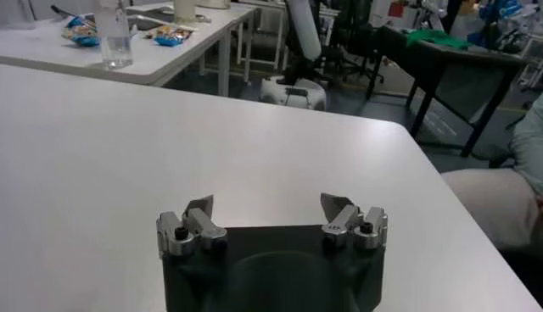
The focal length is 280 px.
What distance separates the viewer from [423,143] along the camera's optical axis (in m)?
2.26

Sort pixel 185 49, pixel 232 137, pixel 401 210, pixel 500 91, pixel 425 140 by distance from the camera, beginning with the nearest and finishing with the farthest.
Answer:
1. pixel 401 210
2. pixel 232 137
3. pixel 185 49
4. pixel 500 91
5. pixel 425 140

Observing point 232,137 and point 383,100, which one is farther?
point 383,100

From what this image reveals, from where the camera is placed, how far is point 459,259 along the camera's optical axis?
0.30m

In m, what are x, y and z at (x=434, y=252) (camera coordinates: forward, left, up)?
(0.307, -0.178, -0.106)

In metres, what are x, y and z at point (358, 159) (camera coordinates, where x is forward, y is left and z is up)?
(0.453, -0.137, -0.004)

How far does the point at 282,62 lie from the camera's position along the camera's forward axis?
3861 millimetres

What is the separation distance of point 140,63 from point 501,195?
92.7 centimetres

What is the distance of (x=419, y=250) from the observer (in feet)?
1.00

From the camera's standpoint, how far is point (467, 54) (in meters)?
1.86

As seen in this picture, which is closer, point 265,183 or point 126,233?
point 126,233

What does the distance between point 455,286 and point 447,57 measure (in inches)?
80.39

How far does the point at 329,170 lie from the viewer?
1.364 feet

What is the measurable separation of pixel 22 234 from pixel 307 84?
238.0 cm

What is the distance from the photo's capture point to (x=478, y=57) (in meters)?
1.88

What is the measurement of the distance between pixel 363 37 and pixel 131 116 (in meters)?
3.62

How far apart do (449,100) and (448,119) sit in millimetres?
795

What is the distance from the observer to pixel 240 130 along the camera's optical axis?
48.1 cm

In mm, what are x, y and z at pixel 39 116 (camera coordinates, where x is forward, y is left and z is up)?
(431, 368, 63)

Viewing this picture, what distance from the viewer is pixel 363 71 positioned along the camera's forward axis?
12.698 feet

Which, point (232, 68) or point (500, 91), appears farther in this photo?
point (232, 68)

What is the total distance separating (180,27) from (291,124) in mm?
864

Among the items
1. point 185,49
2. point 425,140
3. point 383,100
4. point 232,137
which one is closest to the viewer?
point 232,137
